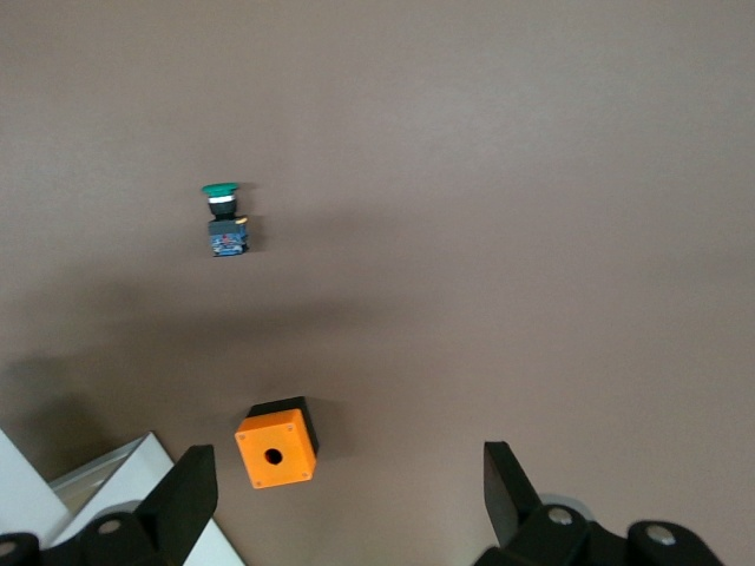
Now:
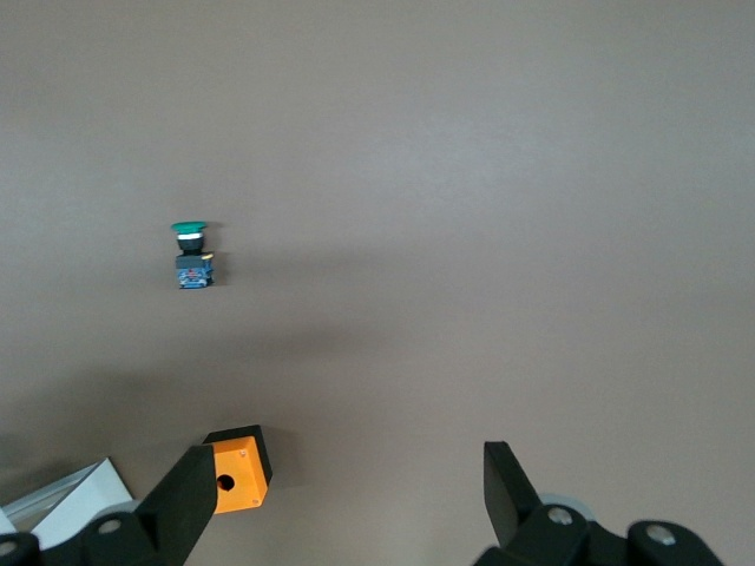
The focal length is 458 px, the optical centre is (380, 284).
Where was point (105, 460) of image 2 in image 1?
[150, 434]
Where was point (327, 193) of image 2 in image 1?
[368, 146]
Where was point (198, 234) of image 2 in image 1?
[230, 196]
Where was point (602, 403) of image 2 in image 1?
[673, 367]
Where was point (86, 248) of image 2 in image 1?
[114, 216]
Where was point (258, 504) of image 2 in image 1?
[308, 477]
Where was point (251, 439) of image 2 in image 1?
[297, 411]
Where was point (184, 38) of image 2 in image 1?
out of view
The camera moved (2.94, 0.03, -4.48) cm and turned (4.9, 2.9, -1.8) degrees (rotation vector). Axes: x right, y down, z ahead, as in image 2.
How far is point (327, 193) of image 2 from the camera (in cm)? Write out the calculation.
Same point in image 1: (368, 146)
Lens distortion: small
With the camera's turn undone = (368, 146) rotated by (-4.9, -2.9, 1.8) degrees = (349, 187)
Parallax in x = 349 - 327 = 22 px
Pixels from centre = 349 - 380 = -31 px
Depth = (focal length * move right - pixels from centre * move ahead) / parallax = (458 * 2.94 - (-31) * (-4.48)) / 22 = (1346.52 - 138.88) / 22 = 1207.64 / 22 = 54.9 cm
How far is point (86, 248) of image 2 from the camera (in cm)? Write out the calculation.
Same point in image 1: (114, 216)
Lens distortion: small
With the camera's turn undone = (114, 216) rotated by (-4.9, -2.9, 1.8) degrees = (87, 245)
Parallax in y = 245 - 248 = -3 px, too small to triangulate
Estimated depth ~ 56.3 cm
